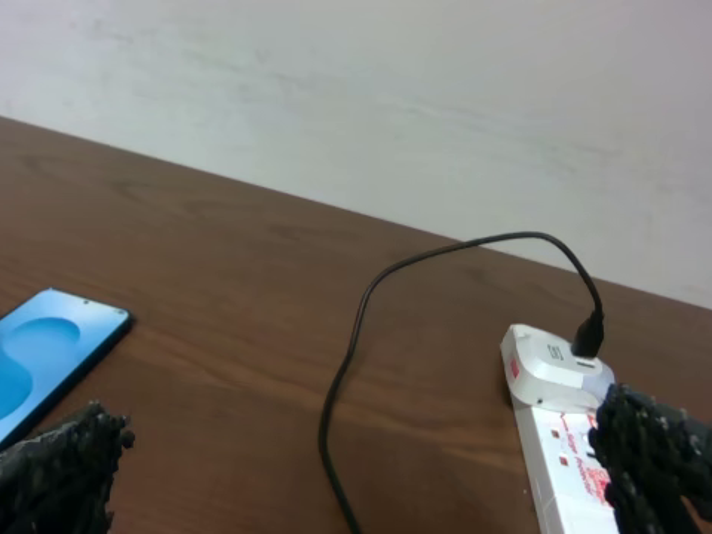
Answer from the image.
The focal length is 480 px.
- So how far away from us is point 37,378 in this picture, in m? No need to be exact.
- 0.29m
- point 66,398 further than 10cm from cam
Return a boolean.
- True
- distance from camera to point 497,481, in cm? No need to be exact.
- 31cm
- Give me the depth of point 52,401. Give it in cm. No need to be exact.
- 28cm
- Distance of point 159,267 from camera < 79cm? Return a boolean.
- True
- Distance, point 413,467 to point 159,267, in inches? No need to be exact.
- 11in
